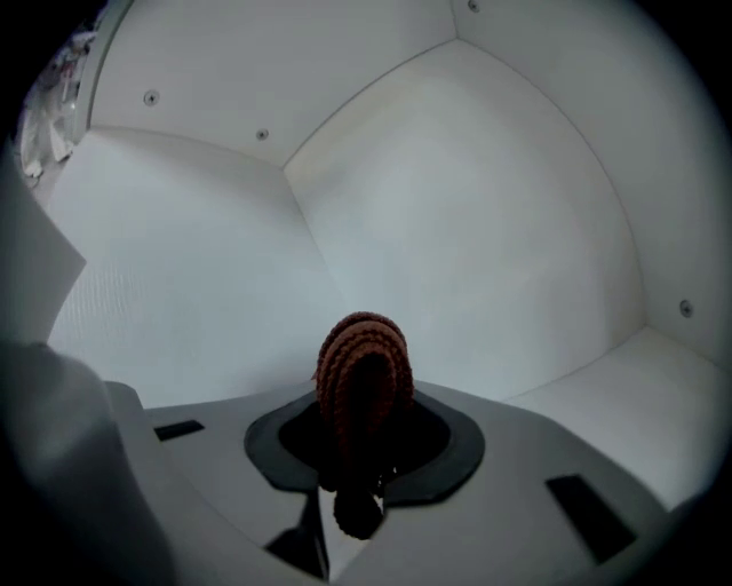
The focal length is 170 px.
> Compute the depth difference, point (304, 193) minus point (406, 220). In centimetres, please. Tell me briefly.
The camera's distance to point (304, 193) is greater than its distance to point (406, 220) by 4.1 cm.
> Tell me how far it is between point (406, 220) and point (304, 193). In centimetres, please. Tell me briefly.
Measured point to point, point (406, 220) and point (304, 193) are 13.1 cm apart.
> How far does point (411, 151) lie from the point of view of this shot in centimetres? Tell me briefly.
Looking through the camera, point (411, 151) is about 13.3 cm away.
